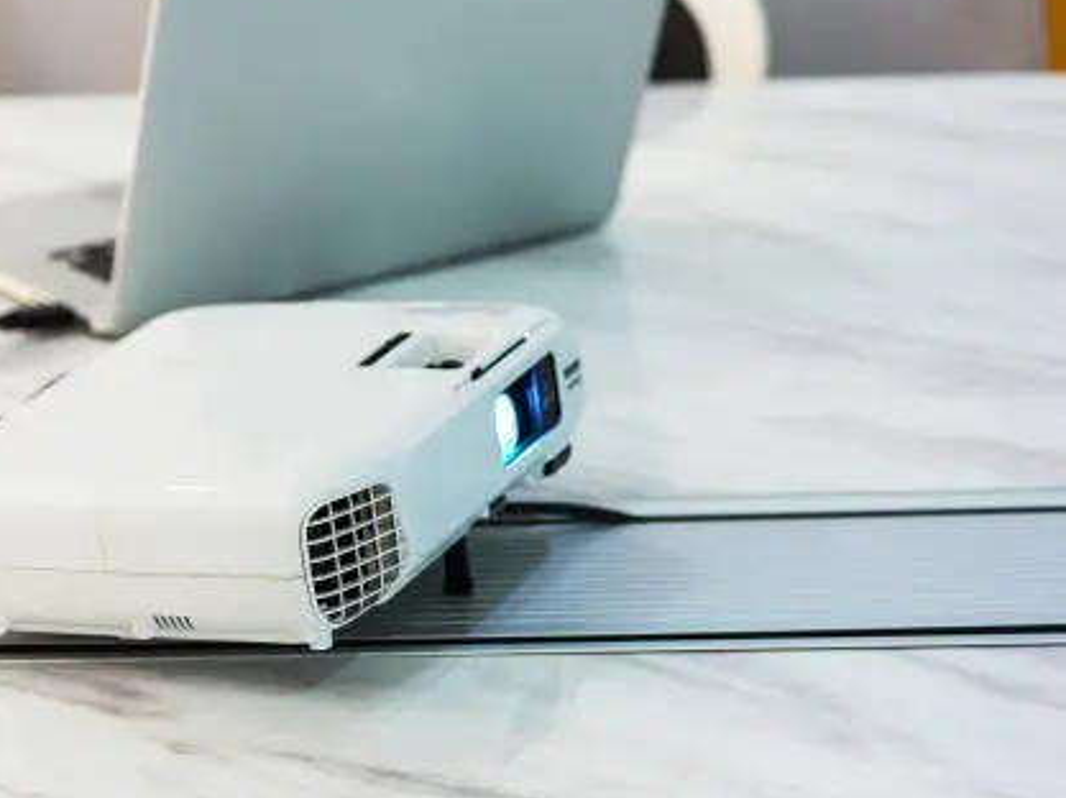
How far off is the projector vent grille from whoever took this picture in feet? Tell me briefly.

About 6.2 feet.

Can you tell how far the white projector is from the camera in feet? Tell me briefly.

Somewhere near 6.2 feet.

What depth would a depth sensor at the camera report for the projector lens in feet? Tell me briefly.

About 6.7 feet.

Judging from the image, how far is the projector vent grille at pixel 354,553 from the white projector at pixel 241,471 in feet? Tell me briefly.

0.2 feet

